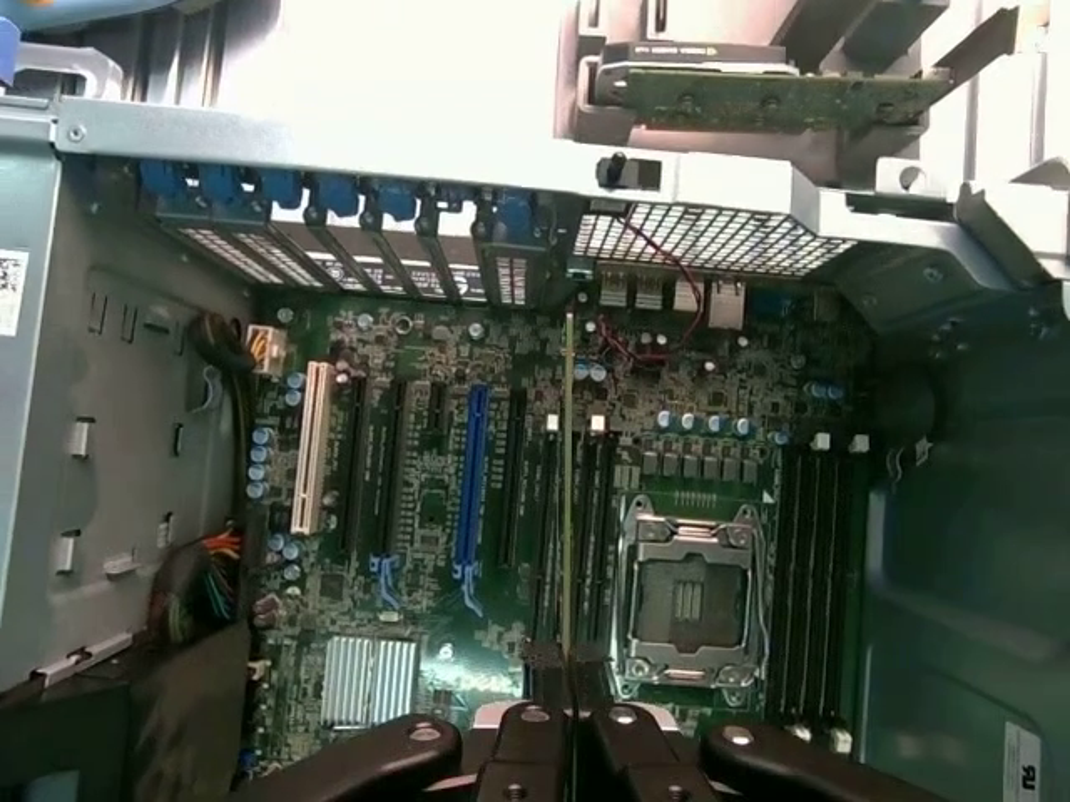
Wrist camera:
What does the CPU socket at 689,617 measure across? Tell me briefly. Approximately 7.5 cm.
